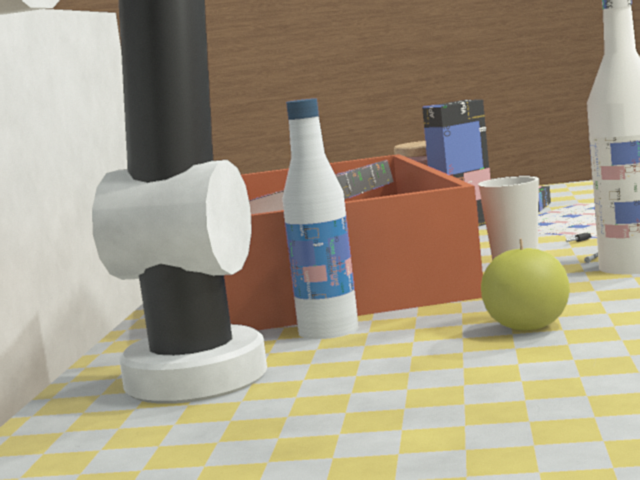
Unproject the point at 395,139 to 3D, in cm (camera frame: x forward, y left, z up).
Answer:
(407.2, -28.5, 37.9)

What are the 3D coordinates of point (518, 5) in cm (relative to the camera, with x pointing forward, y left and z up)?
(423.6, -77.9, 92.0)

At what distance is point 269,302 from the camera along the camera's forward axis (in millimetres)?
1113

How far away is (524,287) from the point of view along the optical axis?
964 millimetres

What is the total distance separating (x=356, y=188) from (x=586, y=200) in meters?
0.512

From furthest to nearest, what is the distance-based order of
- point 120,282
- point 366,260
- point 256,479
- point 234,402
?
point 120,282
point 366,260
point 234,402
point 256,479

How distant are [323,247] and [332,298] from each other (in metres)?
0.051

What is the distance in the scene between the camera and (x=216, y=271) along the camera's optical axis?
35.96 inches

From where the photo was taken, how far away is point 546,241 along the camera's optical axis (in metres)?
1.396

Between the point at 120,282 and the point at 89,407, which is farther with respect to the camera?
the point at 120,282

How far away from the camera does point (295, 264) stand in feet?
3.457

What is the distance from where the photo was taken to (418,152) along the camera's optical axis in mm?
1580

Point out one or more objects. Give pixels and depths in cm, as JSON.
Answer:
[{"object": "bottle", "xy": [317, 232], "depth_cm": 103.6}]

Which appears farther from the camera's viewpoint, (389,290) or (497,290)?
(389,290)

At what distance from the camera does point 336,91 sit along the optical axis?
12.951 feet

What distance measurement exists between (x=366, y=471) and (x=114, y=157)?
4.036ft

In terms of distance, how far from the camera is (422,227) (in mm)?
1121

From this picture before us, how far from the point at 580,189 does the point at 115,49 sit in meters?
0.841
